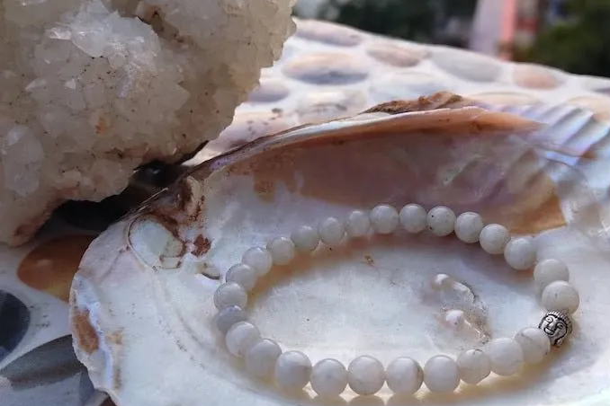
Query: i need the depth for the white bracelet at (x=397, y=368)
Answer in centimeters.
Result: 22.2
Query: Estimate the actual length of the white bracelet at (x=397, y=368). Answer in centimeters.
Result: 7.0
